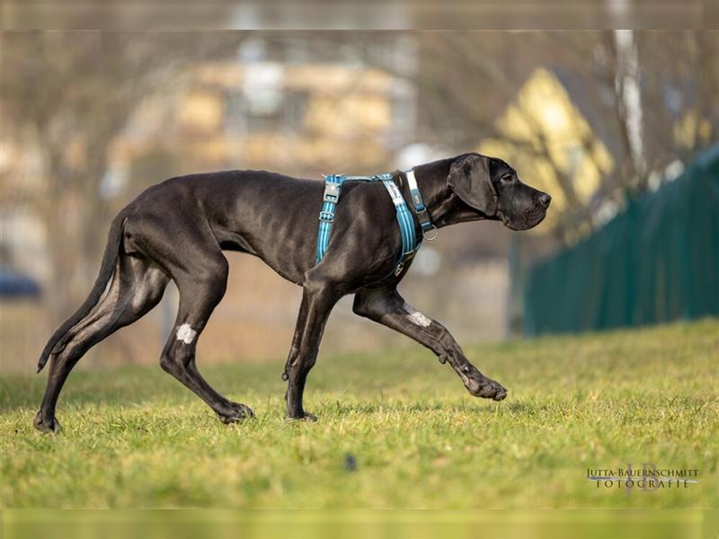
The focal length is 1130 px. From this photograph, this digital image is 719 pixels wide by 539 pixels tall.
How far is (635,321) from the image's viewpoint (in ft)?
51.7

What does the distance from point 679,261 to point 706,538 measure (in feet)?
31.2

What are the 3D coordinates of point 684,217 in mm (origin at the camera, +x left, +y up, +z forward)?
(-3948, 628, 13742)

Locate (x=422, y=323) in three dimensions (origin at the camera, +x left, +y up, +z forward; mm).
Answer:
(-374, -321, 6676)

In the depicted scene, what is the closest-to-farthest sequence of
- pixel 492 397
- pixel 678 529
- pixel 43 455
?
pixel 678 529, pixel 43 455, pixel 492 397

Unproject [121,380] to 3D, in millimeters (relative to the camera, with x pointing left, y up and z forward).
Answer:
(2306, -1077, 10969)

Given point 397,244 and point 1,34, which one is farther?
point 1,34

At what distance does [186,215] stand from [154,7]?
116 cm

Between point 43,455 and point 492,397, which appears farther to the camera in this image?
point 492,397

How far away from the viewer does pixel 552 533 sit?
455 centimetres

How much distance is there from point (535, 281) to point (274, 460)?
61.6ft

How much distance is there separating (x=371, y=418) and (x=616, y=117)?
14.3 metres

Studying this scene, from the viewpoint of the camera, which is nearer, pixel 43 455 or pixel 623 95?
pixel 43 455

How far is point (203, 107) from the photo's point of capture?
38.4m

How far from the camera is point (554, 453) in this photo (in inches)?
205

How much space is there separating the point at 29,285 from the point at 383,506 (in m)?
21.2

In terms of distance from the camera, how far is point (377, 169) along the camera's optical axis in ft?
72.7

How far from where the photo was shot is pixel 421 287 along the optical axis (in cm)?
2567

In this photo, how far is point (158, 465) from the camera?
5.11 m

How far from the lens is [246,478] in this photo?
4891 millimetres

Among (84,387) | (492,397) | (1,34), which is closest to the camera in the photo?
(492,397)

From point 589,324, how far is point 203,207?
1233 cm

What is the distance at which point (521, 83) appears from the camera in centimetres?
2275
